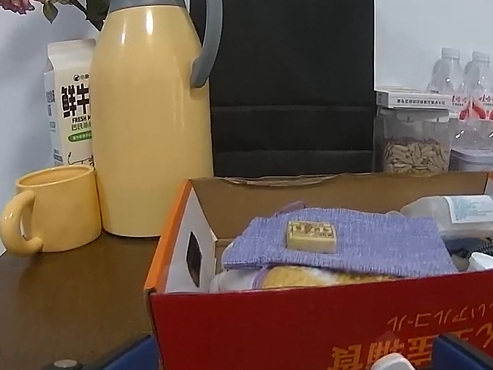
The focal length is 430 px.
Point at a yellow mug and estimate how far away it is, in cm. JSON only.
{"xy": [57, 209], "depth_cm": 40.2}
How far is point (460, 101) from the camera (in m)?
0.654
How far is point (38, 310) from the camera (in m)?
0.304
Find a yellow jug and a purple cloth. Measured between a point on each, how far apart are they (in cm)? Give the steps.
Yellow jug: at (149, 69), depth: about 39.6 cm
Purple cloth: at (399, 245), depth: about 29.2 cm
Difference in the image plane: about 28.0 cm
Depth difference = 39.6 - 29.2 = 10.4 cm
Total distance = sqrt(difference in the image plane^2 + depth difference^2) = sqrt(28.0^2 + 10.4^2) = 29.9 cm
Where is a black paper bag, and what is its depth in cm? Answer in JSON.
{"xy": [293, 74], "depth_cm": 55.7}
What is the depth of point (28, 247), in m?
0.380
